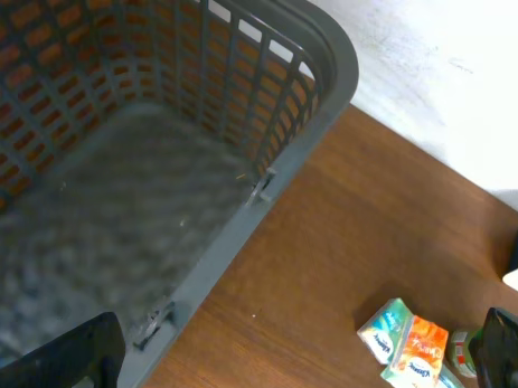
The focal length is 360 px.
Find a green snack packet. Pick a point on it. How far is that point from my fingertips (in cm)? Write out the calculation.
Where the fingertips would meet: pixel (302, 330), depth ≈ 9.5 cm
Green snack packet: pixel (379, 333), depth ≈ 47.2 cm
Forward = object depth - fingertip depth = 47.2 - 9.5 = 37.7 cm
Right of the fingertips ≈ 9.7 cm
Down from the fingertips ≈ 13.8 cm
Total distance = √(forward² + right² + down²) = √(37.7² + 9.7² + 13.8²) = 41.3 cm
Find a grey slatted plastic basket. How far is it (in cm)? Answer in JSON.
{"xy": [143, 111], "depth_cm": 50.2}
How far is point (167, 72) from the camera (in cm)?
45.4
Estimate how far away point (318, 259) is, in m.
0.521
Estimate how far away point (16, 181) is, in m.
0.407
